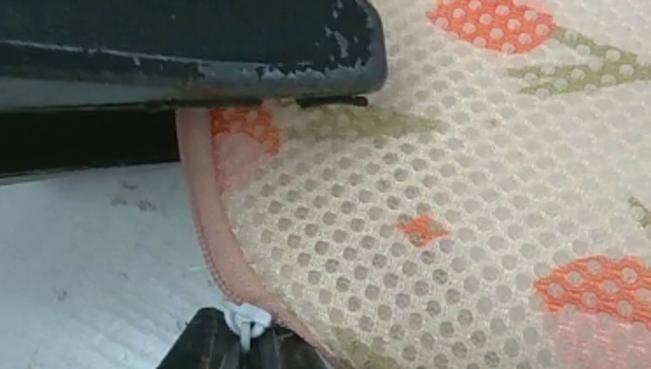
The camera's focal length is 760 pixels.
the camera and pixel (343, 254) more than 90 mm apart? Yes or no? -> Yes.
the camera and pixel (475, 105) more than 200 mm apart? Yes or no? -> No.
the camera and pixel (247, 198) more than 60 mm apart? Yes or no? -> Yes.
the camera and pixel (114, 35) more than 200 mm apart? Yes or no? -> No.
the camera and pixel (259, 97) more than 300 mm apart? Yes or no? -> No.
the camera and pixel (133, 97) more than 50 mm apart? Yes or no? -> Yes.
